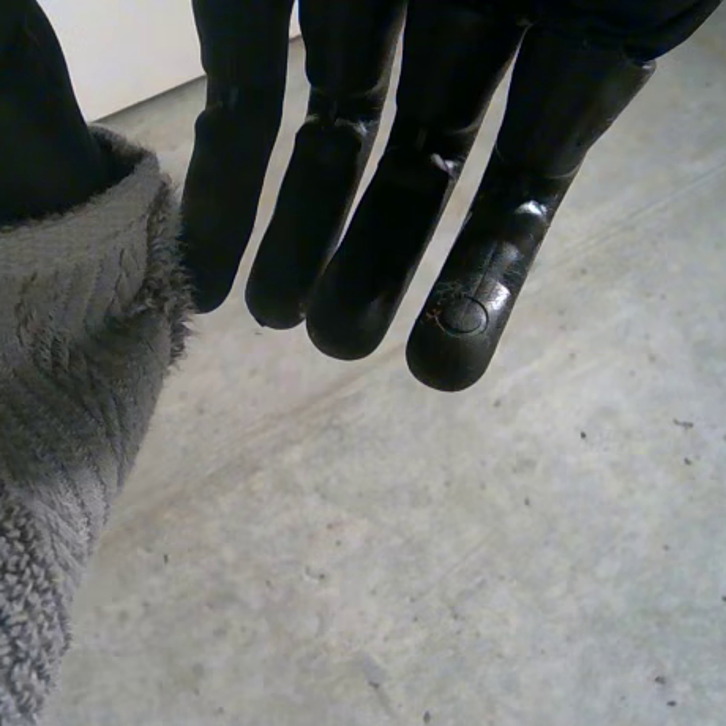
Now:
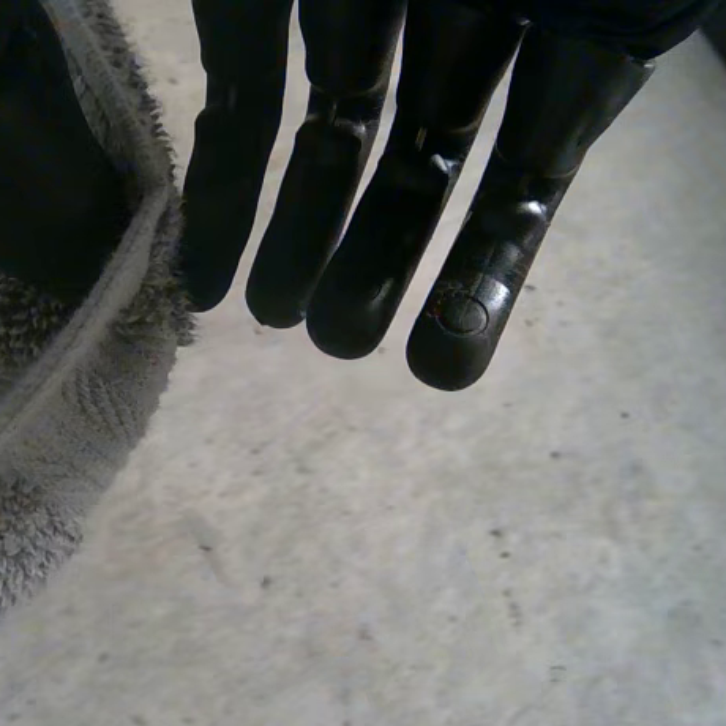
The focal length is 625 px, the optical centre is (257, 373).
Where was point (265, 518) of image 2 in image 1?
[425, 660]
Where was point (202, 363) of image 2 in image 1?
[365, 526]
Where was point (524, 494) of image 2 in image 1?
[691, 641]
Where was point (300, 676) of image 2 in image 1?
out of view
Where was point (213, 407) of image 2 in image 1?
[376, 564]
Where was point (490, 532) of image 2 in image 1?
[652, 679]
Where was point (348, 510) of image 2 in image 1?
[500, 654]
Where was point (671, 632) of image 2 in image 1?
out of view
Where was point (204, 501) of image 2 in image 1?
[371, 644]
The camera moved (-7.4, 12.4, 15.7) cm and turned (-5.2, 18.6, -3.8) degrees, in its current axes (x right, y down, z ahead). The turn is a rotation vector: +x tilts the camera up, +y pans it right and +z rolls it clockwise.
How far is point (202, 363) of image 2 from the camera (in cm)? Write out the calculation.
Match in image 1: (365, 526)
Lens distortion: small
Without the rotation = (365, 526) rotated by (5.2, -18.6, 3.8) degrees = (152, 466)
Disparity in y = 466 − 363 = 103 px
Pixels from centre = 466 − 373 = 93 px
Depth = (focal length × move down − pixels from centre × move ahead) ÷ disparity = (625 × 12.4 − 93 × 15.7) ÷ 103 = (7750 − 1460.1) ÷ 103 = 6289.9 ÷ 103 = 61.1 cm
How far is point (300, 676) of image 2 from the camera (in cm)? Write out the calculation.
Match in image 1: out of view, so can't triangulate
Estimated depth ≈ 55.2 cm
